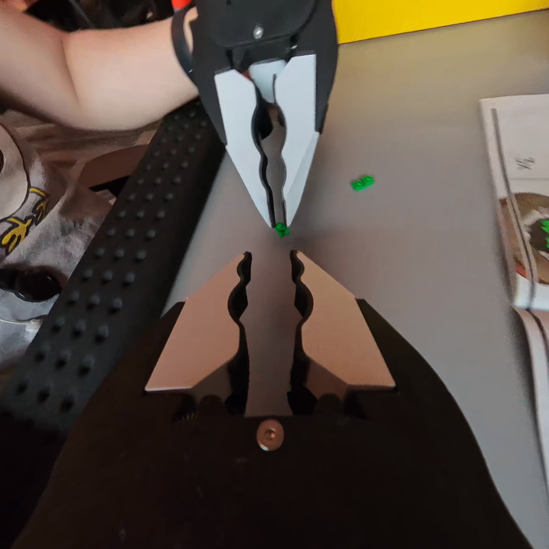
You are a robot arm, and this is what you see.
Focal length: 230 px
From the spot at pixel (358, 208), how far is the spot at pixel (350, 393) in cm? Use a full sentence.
distance from the spot at pixel (358, 208) to the spot at pixel (350, 393) is roughly 16.2 cm

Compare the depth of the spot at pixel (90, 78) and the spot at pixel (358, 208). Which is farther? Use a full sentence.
Between the spot at pixel (90, 78) and the spot at pixel (358, 208), the greater distance from the camera belongs to the spot at pixel (90, 78).

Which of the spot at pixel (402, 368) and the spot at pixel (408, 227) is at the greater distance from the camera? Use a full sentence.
Of the spot at pixel (402, 368) and the spot at pixel (408, 227), the one sitting further away is the spot at pixel (408, 227).

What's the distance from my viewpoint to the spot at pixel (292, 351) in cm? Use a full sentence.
The distance between the lens and the spot at pixel (292, 351) is 15.4 cm.

